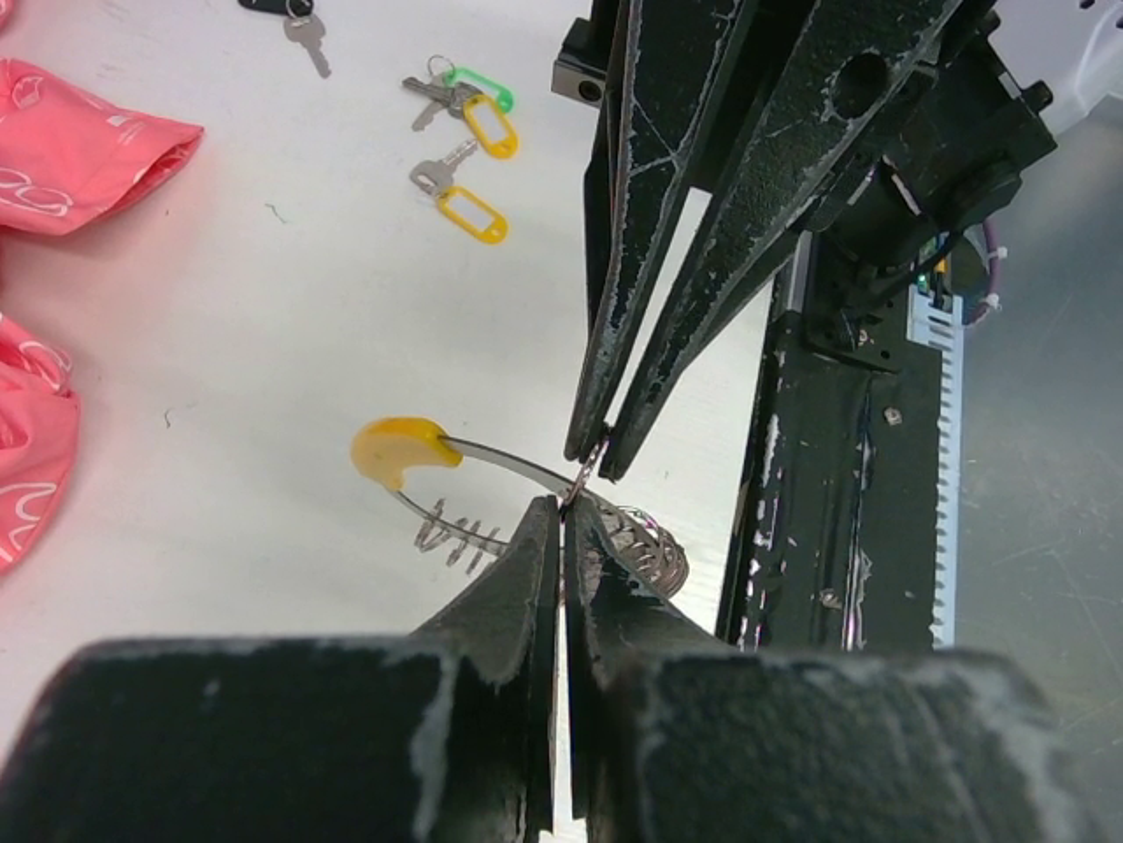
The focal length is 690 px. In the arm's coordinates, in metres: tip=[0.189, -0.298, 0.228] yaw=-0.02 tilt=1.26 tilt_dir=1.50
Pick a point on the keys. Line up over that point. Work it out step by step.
Keys: at (474, 215)
Going straight down, the gripper lands at: (497, 615)
Offset right in the image ≈ -0.022 m
Offset up in the image ≈ 0.239 m
Image right, in the arm's axes = (cos(yaw), sin(yaw)) = (cos(-0.02), sin(-0.02)) = (1.000, -0.020)
Image up, in the arm's axes = (-sin(yaw), cos(yaw)) = (0.020, 1.000)
Move = offset right × image right + offset up × image up = -0.022 × (1.000, -0.020) + 0.239 × (0.020, 1.000) = (-0.017, 0.239) m
Target = tip + move = (0.189, -0.298) + (-0.017, 0.239) = (0.172, -0.059) m
Distance to move = √((-0.017)² + 0.239²) = 0.240 m
Lined up already (within 0.02 m)? 0.240 ≥ 0.02, so no
